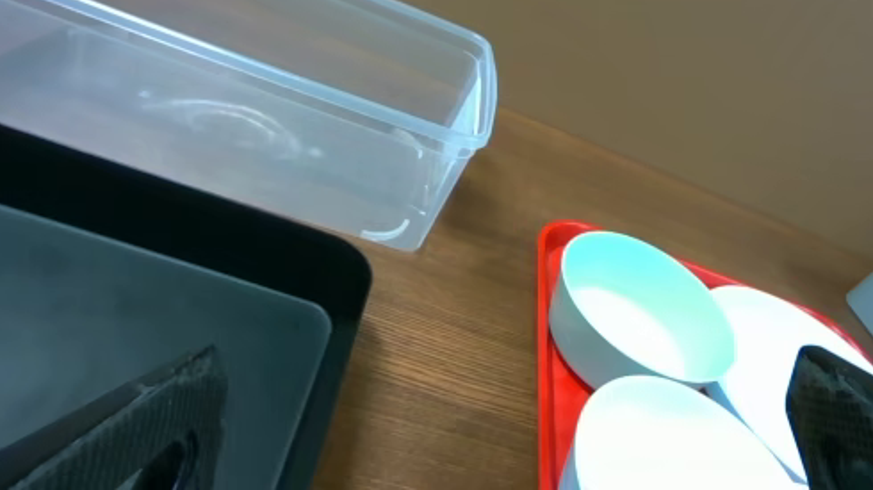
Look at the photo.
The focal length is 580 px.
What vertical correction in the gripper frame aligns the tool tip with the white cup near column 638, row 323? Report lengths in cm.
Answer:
down 19.2 cm
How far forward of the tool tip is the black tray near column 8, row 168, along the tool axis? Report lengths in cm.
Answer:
16.9 cm
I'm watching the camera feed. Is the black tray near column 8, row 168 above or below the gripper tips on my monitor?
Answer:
above
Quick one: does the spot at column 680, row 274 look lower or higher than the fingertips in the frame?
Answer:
higher
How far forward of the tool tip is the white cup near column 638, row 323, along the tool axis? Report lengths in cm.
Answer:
23.5 cm
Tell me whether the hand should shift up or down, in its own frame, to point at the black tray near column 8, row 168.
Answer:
down
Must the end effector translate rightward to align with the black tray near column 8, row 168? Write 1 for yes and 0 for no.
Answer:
0
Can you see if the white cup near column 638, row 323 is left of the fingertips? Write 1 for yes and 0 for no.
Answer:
0
